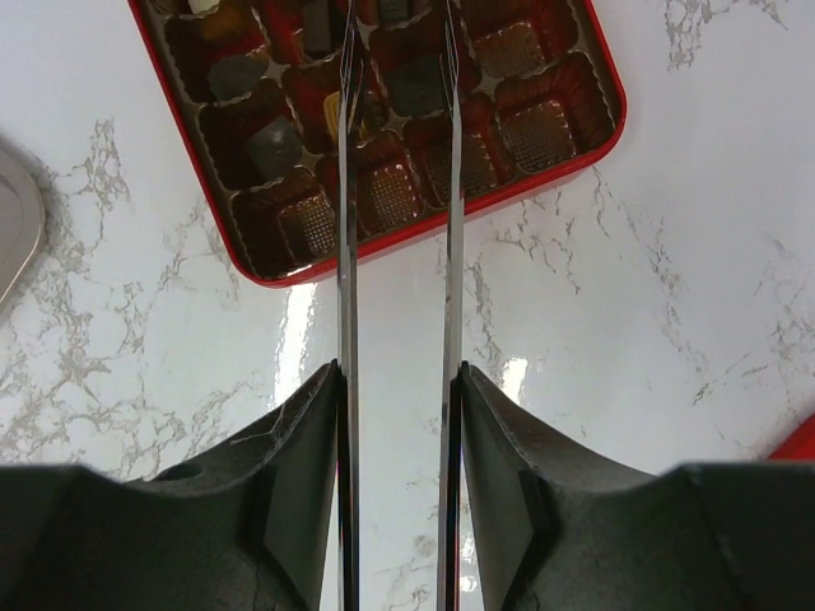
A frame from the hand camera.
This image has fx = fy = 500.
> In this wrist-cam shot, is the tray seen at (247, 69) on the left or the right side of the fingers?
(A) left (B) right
(A)
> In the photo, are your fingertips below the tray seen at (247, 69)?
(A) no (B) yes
(B)
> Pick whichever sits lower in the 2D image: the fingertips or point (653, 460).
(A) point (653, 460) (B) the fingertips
(A)
